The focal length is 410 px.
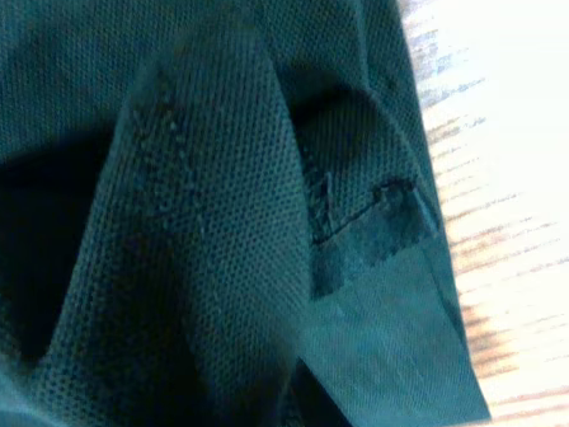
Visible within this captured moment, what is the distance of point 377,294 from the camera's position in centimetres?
11.4

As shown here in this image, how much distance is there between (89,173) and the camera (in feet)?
0.293

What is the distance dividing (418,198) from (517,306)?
6.0 centimetres

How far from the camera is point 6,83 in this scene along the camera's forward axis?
7.8 cm

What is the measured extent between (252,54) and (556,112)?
0.209 ft

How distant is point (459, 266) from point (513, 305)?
25mm

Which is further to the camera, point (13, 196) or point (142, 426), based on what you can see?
point (13, 196)

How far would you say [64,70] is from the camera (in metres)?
0.078

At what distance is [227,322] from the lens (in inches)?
2.87

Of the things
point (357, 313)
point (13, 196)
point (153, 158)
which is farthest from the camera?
point (357, 313)

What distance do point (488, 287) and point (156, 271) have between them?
93mm

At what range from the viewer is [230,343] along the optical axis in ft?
0.242

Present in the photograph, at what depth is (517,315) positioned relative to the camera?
126 millimetres

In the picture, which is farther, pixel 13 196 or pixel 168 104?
pixel 13 196

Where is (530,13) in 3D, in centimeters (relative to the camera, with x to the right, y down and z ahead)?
(4.4, -3.6, 7.7)

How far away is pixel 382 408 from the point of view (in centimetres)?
14.6

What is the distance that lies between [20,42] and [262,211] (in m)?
0.057

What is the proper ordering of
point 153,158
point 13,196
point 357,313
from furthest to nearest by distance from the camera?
point 357,313 > point 13,196 > point 153,158

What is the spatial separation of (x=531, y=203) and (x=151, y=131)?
8.8 centimetres

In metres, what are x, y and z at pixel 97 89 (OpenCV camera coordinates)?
(-0.038, -0.025, 0.080)

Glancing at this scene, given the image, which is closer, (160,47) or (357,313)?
(160,47)

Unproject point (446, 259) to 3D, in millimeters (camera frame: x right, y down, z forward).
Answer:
(42, 12, 110)

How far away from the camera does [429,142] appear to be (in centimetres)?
9.2
